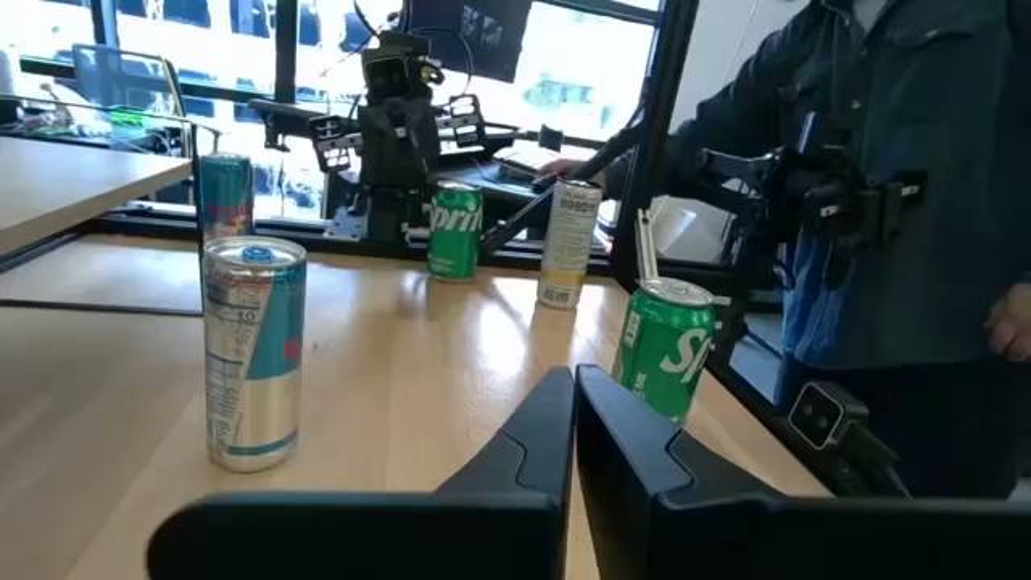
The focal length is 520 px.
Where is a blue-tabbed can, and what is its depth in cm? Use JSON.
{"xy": [227, 178], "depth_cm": 53.8}
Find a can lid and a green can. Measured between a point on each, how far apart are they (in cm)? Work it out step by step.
Can lid: at (667, 289), depth ≈ 38.4 cm
Green can: at (667, 335), depth ≈ 36.6 cm
Difference across the image ≈ 3.3 cm
Depth difference = 38.4 − 36.6 = 1.8 cm
Straight-line distance = √(difference across the image² + depth difference²) = √(3.3² + 1.8²) = 3.8 cm
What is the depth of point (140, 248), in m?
0.63
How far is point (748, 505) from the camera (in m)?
0.04
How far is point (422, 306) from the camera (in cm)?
59.4
